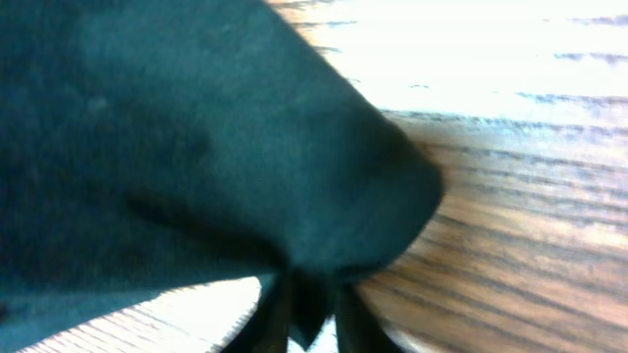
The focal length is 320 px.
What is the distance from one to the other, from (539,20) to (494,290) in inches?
2.94

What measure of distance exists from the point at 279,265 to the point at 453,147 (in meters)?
0.066

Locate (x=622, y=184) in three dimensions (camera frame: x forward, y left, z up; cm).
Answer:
(8.0, -7.9, -0.2)

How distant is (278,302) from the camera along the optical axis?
0.072m

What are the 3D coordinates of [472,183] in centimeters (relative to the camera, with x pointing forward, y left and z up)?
(9.0, -4.6, -0.2)

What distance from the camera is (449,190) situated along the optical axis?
9.2 cm

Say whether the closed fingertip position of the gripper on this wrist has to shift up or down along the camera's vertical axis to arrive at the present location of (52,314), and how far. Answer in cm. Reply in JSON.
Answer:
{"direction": "down", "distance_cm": 2.5}

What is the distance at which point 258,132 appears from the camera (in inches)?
4.15

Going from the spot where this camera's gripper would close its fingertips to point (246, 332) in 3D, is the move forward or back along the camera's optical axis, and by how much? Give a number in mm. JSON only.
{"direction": "back", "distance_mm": 35}

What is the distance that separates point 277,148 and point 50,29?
9.7 cm

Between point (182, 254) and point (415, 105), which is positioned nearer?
point (415, 105)

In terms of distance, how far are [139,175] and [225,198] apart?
3.5cm

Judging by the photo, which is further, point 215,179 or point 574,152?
point 215,179

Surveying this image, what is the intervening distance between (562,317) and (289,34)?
0.114m

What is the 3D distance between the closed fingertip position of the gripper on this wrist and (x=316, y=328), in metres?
0.019

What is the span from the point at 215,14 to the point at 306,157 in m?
0.056

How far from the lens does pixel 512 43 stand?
3.35 inches

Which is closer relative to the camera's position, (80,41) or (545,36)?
(545,36)

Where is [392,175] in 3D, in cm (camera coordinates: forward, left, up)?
(9.6, -2.4, 0.0)

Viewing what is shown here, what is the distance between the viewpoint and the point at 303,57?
0.101 m

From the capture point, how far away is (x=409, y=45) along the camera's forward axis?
9.3 cm

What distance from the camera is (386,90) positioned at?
96mm

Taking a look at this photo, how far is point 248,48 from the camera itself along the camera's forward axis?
0.341 ft

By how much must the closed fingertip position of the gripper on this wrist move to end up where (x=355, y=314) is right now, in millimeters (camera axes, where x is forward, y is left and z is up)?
(-28, -10, 6)

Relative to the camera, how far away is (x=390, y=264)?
3.87 inches
